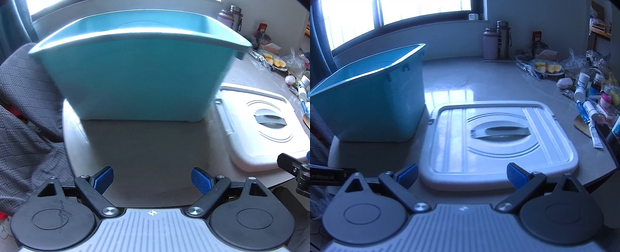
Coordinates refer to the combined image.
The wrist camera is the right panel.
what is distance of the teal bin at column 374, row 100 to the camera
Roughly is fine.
0.21 m
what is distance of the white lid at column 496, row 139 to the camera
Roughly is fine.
0.28 m
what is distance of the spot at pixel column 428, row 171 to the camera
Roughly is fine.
0.23 m
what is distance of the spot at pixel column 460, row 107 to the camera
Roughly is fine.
0.37 m
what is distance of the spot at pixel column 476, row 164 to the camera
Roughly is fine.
0.24 m
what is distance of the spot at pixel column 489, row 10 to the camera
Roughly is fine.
0.61 m
